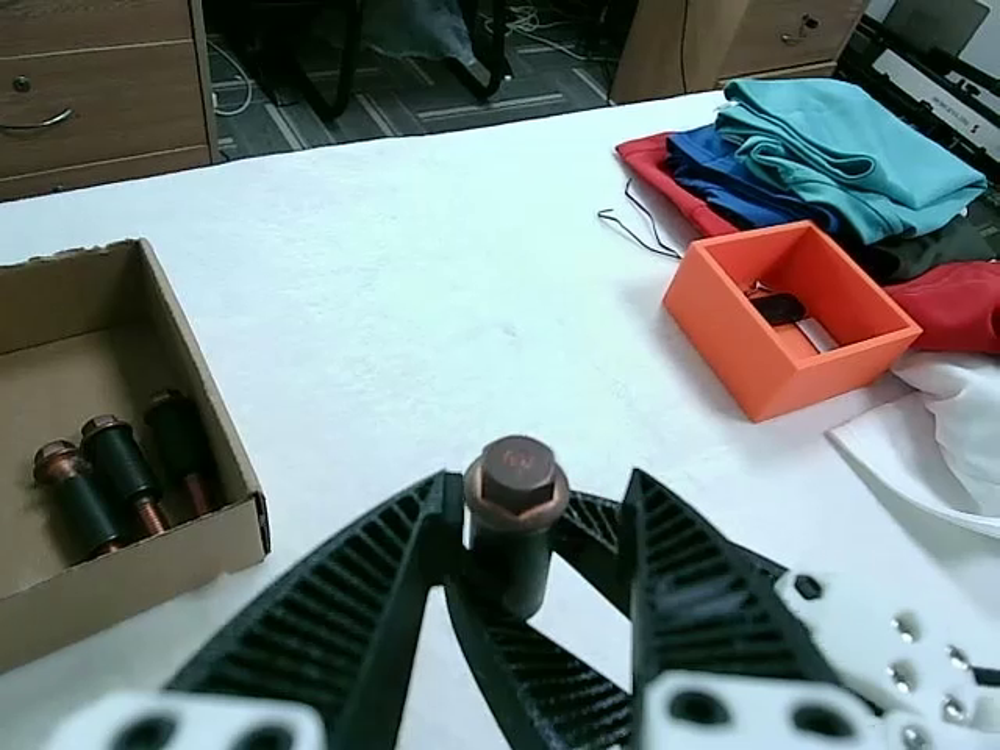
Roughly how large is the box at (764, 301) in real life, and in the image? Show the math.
True size ≈ 12.6 cm
Edges: (703, 239), (850, 388)
Size in the image = √((850 - 703)² + (388 - 239)²) = 209 px
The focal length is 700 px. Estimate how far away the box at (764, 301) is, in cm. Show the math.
Distance from the camera = focal length · true size / size in the image = 700 · 12.6 / 209 = 42.2 cm
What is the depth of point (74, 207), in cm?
42.8
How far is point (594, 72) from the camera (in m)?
2.296
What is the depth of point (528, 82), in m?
2.176
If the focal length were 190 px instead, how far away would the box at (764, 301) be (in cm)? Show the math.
Distance from the camera = focal length · true size / size in the image = 190 · 12.6 / 209 = 11.5 cm
